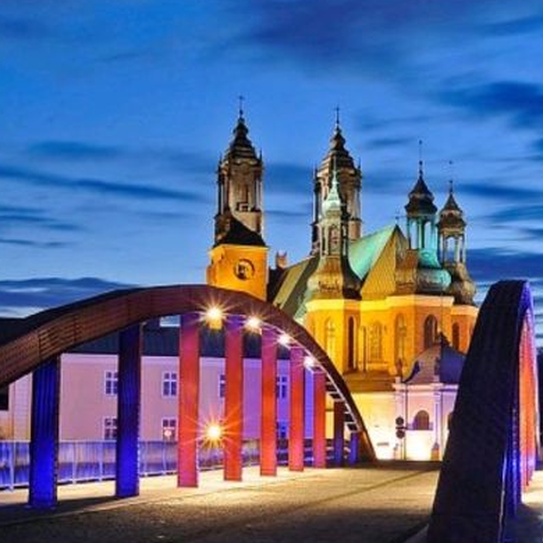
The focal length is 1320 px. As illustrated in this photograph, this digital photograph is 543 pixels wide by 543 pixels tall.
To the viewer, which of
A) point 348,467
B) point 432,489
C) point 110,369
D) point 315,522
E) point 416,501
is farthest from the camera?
point 110,369

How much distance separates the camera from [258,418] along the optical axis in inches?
2829

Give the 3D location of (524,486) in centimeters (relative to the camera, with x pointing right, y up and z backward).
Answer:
(630, -536, -3287)

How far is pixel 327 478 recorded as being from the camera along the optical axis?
138 feet

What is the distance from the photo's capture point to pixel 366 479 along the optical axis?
137 feet

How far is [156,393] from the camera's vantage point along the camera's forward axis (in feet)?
222

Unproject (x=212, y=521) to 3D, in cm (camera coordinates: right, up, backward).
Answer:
(-97, -411, -2181)

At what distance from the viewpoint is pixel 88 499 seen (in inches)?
1098

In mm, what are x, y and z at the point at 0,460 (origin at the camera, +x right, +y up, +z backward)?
(-6294, -4388, -30888)

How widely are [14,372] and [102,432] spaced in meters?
42.4

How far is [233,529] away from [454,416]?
6.98m

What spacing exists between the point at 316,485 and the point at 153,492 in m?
7.35

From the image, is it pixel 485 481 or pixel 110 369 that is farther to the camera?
pixel 110 369

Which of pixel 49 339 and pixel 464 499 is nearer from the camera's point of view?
pixel 464 499

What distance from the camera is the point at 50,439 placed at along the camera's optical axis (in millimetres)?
24988

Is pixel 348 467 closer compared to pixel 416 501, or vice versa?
pixel 416 501

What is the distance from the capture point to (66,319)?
79.4 ft

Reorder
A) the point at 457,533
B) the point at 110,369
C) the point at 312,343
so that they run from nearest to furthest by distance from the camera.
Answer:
the point at 457,533 → the point at 312,343 → the point at 110,369

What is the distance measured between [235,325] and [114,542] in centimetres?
1877

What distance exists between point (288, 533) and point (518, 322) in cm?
475

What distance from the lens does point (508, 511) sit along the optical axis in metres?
21.2

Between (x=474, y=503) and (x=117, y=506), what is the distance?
583 inches

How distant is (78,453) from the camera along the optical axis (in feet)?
115
